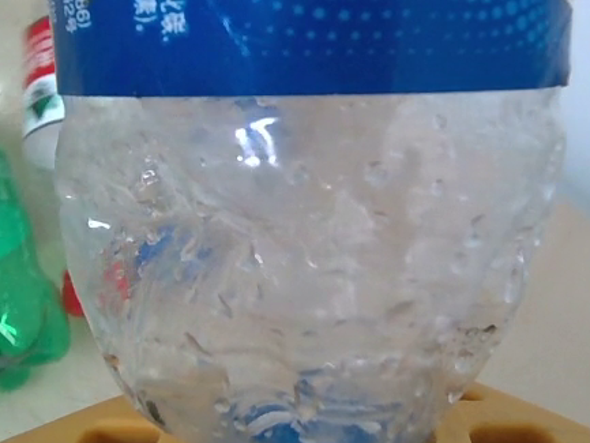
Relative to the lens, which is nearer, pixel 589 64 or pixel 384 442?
pixel 384 442

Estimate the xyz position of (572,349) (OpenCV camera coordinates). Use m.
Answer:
(0.203, 0.093, 0.386)

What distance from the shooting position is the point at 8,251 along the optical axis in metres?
0.232

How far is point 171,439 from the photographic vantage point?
2.72 inches

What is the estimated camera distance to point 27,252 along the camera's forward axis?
0.240 meters

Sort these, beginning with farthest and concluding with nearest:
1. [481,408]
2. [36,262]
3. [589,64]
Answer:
[589,64] → [36,262] → [481,408]

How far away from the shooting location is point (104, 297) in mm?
62

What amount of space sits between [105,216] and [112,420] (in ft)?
0.096

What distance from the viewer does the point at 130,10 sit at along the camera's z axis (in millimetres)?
48

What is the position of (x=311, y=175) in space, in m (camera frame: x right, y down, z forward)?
(0.002, -0.004, 0.050)

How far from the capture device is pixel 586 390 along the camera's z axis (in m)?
0.371

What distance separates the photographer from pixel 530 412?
0.235 feet

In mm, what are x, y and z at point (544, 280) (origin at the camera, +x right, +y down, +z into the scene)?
(194, 46, 412)

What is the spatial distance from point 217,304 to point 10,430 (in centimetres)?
23.6

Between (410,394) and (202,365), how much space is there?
0.022 metres

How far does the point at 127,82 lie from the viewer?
0.051 meters

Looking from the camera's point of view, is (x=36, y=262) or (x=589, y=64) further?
(x=589, y=64)

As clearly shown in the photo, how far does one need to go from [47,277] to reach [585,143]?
0.499 meters

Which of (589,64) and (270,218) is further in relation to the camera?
(589,64)

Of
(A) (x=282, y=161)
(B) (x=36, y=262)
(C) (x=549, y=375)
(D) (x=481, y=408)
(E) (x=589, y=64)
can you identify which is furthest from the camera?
(E) (x=589, y=64)

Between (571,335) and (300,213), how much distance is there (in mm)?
407

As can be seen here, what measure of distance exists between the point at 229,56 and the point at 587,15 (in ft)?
1.664

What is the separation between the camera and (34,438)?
6.8cm
